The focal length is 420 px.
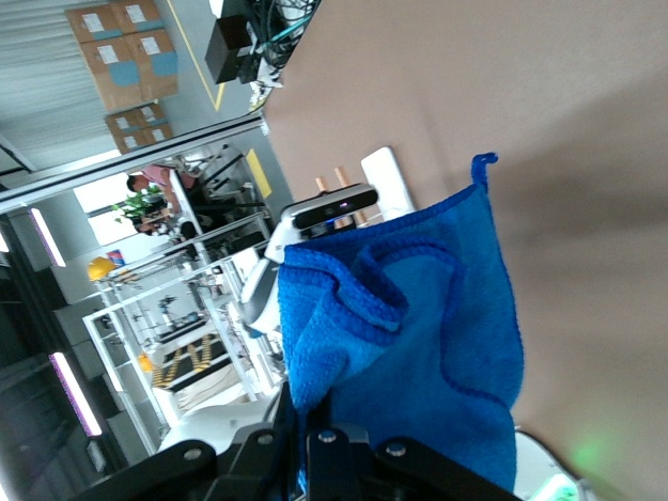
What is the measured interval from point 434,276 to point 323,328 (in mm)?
58

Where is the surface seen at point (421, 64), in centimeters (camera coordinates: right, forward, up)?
(14.0, 66.1, 29.8)

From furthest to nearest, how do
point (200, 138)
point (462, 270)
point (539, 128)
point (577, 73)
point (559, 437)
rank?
1. point (200, 138)
2. point (559, 437)
3. point (539, 128)
4. point (577, 73)
5. point (462, 270)

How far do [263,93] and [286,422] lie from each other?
1.26 meters

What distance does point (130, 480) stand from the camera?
98 mm

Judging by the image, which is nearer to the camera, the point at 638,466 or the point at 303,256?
the point at 303,256

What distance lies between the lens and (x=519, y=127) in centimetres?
55.0

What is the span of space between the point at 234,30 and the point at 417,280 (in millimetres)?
1121

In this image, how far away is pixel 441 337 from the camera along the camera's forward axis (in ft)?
0.57

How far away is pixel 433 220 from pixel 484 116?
0.49 metres

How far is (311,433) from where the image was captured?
119mm

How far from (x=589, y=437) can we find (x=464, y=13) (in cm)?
67.0

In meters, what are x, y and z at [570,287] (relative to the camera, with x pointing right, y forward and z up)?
(0.332, 0.578, -0.053)

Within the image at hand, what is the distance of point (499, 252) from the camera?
0.654 feet

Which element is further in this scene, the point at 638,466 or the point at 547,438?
the point at 547,438

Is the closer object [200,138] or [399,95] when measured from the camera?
[399,95]

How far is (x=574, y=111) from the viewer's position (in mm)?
479

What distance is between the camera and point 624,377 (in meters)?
0.55

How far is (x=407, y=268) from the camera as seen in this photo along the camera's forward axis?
0.16 meters

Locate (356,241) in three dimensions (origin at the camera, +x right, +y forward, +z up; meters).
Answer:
(0.008, 0.156, 0.003)

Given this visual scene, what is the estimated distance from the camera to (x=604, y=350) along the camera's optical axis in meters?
0.57

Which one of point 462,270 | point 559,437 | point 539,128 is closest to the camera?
point 462,270

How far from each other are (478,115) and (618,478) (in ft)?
1.97
